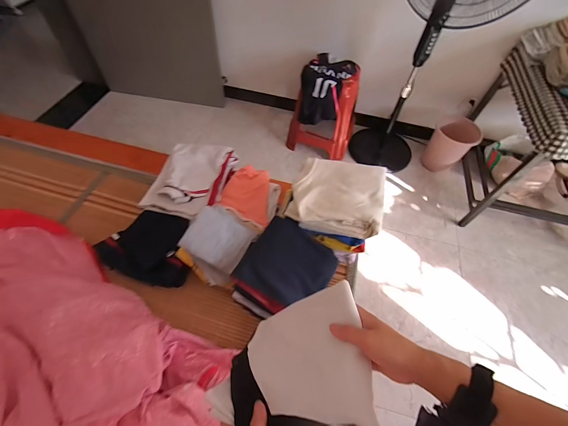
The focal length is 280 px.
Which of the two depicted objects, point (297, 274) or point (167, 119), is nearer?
point (297, 274)

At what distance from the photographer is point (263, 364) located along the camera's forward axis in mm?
407

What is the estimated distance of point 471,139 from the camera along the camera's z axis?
1612 mm

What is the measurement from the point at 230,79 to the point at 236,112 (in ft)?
0.70

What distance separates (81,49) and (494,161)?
269.3 centimetres

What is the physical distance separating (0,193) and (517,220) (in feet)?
7.42

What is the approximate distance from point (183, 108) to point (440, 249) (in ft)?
6.07

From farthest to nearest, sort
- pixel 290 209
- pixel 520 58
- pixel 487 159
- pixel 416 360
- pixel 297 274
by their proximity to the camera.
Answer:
1. pixel 487 159
2. pixel 520 58
3. pixel 290 209
4. pixel 297 274
5. pixel 416 360

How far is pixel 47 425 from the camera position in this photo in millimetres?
545

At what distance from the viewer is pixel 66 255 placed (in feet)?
2.47

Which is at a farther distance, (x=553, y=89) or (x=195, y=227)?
(x=553, y=89)

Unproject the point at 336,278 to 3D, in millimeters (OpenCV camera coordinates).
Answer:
(150, 187, 795)

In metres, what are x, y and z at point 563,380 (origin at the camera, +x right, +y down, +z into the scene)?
(1.132, 0.680, 1.131)

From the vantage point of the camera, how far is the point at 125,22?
1.69 metres

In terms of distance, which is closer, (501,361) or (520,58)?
(501,361)

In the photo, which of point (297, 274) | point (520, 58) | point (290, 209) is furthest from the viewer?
point (520, 58)

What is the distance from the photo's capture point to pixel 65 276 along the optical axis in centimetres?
71.5

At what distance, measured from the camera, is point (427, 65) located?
1911mm

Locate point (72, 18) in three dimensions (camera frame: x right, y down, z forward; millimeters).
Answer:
(-1246, -1148, 1645)

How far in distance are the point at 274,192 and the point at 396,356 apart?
689 mm

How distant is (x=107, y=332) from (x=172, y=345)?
143 millimetres

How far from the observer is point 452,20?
1.19 m

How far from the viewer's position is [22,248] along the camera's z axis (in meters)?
0.76
